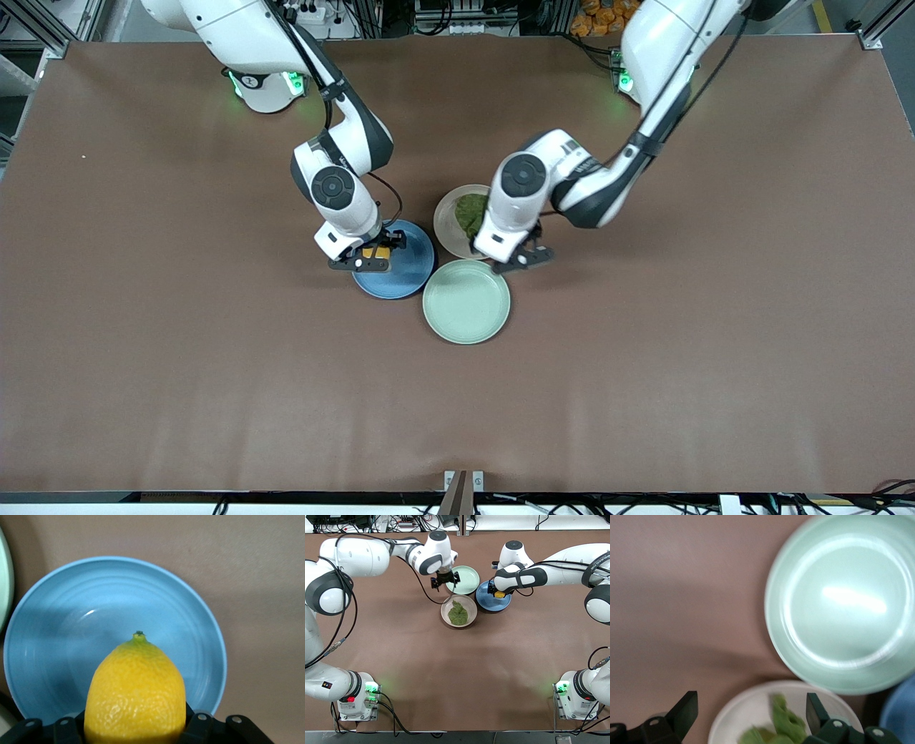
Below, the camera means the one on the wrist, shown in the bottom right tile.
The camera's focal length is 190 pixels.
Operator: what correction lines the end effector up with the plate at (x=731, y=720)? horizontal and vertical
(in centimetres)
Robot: 3.1 to the left, 5.5 down
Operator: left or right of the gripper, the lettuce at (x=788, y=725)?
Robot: right
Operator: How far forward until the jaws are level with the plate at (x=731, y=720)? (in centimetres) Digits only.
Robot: 6.4
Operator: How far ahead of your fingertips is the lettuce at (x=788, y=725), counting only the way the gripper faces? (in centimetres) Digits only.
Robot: 6.1
